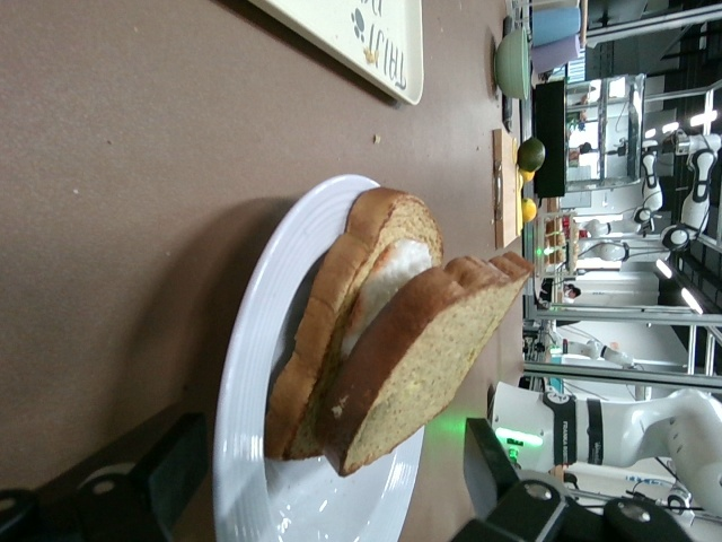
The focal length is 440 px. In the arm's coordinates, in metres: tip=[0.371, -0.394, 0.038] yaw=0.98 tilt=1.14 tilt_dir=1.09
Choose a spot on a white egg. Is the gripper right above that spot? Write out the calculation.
White egg: pixel (384, 277)
Going straight down, the gripper lands at: (276, 431)
Gap right in the picture ≈ 0.047 m
Gap up in the picture ≈ 0.061 m
Picture right, in the arm's axes = (cos(yaw), sin(yaw)) = (cos(0.98), sin(0.98)) = (0.557, 0.830)
Picture up, in the arm's axes = (-sin(yaw), cos(yaw)) = (-0.830, 0.557)
Move = gap right * picture right + gap up * picture up = 0.047 * (0.557, 0.830) + 0.061 * (-0.830, 0.557) = (-0.024, 0.073) m
New position = tip + move = (0.371, -0.394) + (-0.024, 0.073) = (0.347, -0.321) m
Distance to move = sqrt((-0.024)^2 + 0.073^2) = 0.077 m
Lined up (within 0.02 m)? 0.077 >= 0.02, so no
